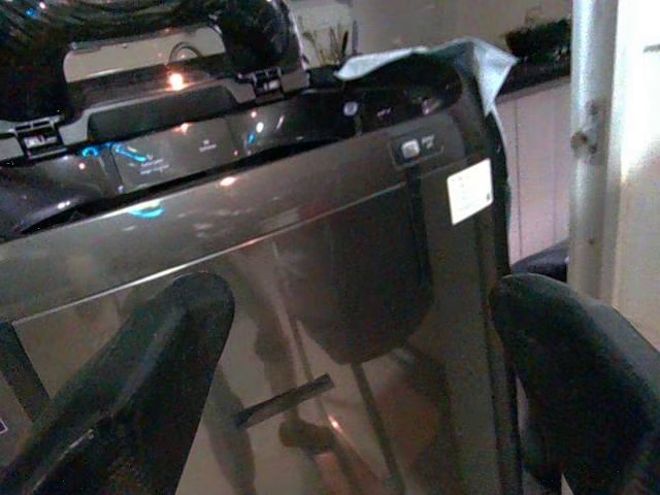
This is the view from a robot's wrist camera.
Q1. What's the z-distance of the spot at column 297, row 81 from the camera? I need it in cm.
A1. 68.3 cm

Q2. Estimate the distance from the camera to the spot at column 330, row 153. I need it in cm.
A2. 33.3 cm

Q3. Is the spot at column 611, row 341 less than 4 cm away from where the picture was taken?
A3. No

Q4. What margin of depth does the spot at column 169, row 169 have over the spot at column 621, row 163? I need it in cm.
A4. 24.8 cm

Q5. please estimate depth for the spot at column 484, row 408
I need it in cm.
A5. 52.1 cm

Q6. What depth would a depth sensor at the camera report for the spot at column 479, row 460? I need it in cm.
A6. 55.0 cm

